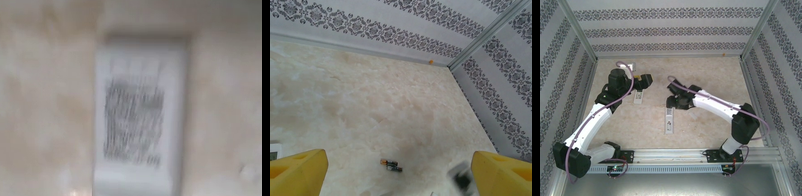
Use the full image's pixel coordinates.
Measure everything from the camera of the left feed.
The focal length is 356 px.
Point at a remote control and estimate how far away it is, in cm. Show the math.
Position in the image: (139, 164)
Opposite edges: (93, 179), (180, 182)
Size in pixels = sqrt((180 - 93)^2 + (182 - 179)^2) = 87 px
Physical size ≈ 4.8 cm
Depth = focal length * physical size / size in pixels = 356 * 4.8 / 87 = 19.6 cm
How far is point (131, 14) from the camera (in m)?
0.192
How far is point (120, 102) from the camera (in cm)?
18.4
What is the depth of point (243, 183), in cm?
19.3
